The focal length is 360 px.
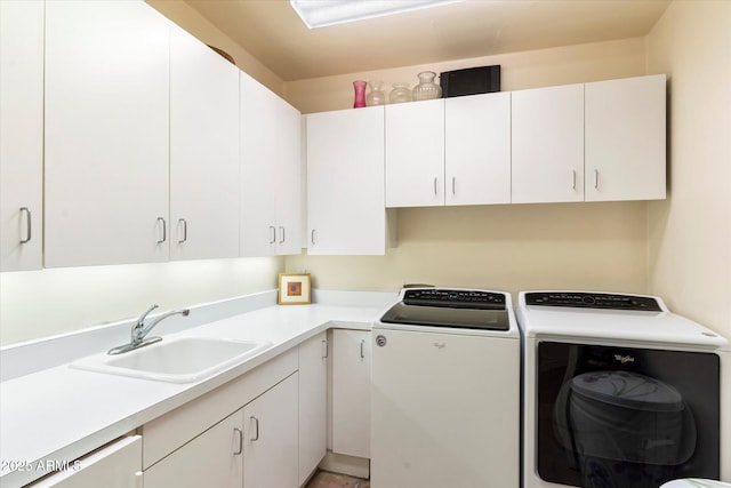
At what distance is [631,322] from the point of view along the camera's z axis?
1.59 meters

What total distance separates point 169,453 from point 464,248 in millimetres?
1971

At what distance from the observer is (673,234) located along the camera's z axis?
1838 mm

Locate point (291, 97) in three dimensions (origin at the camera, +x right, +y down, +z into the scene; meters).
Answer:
(-0.58, -1.15, 2.83)

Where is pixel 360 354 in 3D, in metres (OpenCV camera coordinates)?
(-0.03, 0.64, 2.08)

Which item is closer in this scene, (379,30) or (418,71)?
(379,30)

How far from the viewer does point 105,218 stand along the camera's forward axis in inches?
46.3

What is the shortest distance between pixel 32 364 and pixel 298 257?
1741 mm

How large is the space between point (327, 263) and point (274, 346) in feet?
3.98

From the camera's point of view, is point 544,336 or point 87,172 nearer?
point 87,172

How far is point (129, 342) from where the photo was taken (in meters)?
1.53

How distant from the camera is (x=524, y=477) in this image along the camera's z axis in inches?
62.2

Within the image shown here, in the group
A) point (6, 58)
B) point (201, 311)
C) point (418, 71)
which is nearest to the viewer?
point (6, 58)

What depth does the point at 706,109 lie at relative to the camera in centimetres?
155

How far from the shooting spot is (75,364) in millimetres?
1298

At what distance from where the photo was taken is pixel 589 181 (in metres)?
1.97

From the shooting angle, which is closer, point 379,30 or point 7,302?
point 7,302

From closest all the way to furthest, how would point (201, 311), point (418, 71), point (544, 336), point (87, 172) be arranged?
1. point (87, 172)
2. point (544, 336)
3. point (201, 311)
4. point (418, 71)

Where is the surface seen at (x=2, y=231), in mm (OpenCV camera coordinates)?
(-929, -32, 918)

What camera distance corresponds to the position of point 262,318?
2.18 metres

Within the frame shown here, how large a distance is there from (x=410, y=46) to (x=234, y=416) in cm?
225

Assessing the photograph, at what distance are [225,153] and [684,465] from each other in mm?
2322

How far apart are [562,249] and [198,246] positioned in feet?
6.93
